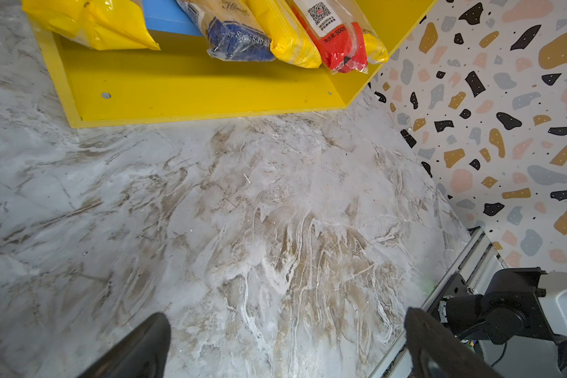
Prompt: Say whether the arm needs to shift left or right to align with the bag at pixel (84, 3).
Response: Left.

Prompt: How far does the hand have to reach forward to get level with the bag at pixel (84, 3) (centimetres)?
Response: Still 14.2 centimeters.

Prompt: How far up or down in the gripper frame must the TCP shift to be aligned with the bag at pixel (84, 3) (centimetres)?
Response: Shift 12.2 centimeters up to line up.

